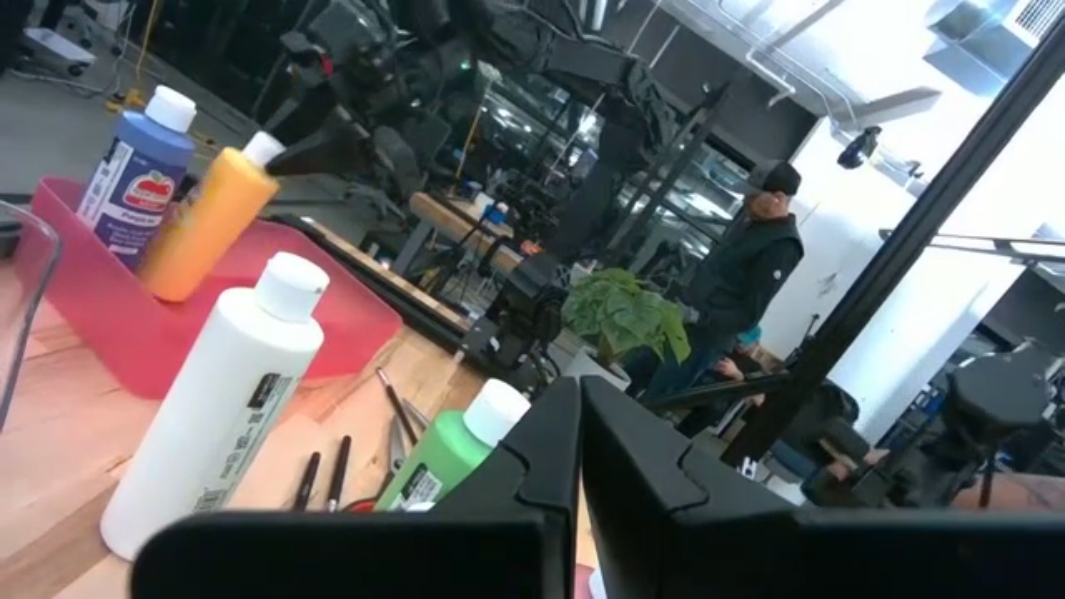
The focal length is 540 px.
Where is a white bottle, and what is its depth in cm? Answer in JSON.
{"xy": [260, 338], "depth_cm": 23.4}
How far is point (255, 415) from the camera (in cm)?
24.8
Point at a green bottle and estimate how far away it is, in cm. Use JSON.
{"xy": [463, 433], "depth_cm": 25.5}
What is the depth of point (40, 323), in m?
0.35
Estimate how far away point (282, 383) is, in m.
0.25
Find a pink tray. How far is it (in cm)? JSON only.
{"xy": [138, 331], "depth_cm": 33.6}
